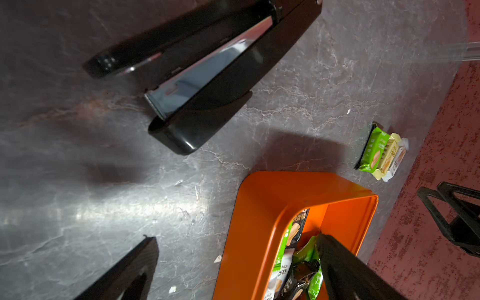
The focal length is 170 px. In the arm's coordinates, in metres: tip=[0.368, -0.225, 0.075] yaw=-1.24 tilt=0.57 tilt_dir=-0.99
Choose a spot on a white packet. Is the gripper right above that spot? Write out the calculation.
White packet: at (404, 142)
Where the gripper would land: (200, 189)
Error right in the picture ~ 0.432 m
Error up in the picture ~ -0.025 m (as if seen from straight overhead; perspective puts the point's pixel above the landing spot)
Picture right, in the arm's axes = (cos(yaw), sin(yaw)) = (cos(-1.24), sin(-1.24)) = (0.325, -0.946)
Picture up, in the arm's axes = (-sin(yaw), cos(yaw)) = (0.946, 0.325)
Move = error right * picture right + error up * picture up = 0.432 * (0.325, -0.946) + (-0.025) * (0.946, 0.325) = (0.117, -0.417) m
New position = tip + move = (0.368, -0.225) + (0.117, -0.417) = (0.485, -0.642) m
Length of the move = sqrt(0.117**2 + (-0.417)**2) = 0.433 m
Lined up (within 0.02 m)? 0.433 >= 0.02, so no
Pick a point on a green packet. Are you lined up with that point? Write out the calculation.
Green packet: at (379, 138)
Where the gripper would land: (200, 189)
Error right in the picture ~ 0.300 m
Error up in the picture ~ 0.003 m
Picture right, in the arm's axes = (cos(yaw), sin(yaw)) = (cos(-1.24), sin(-1.24)) = (0.325, -0.946)
Picture up, in the arm's axes = (-sin(yaw), cos(yaw)) = (0.946, 0.325)
Move = error right * picture right + error up * picture up = 0.300 * (0.325, -0.946) + 0.003 * (0.946, 0.325) = (0.100, -0.283) m
New position = tip + move = (0.368, -0.225) + (0.100, -0.283) = (0.468, -0.508) m
Length of the move = sqrt(0.100**2 + (-0.283)**2) = 0.300 m
Lined up (within 0.02 m)? 0.300 >= 0.02, so no
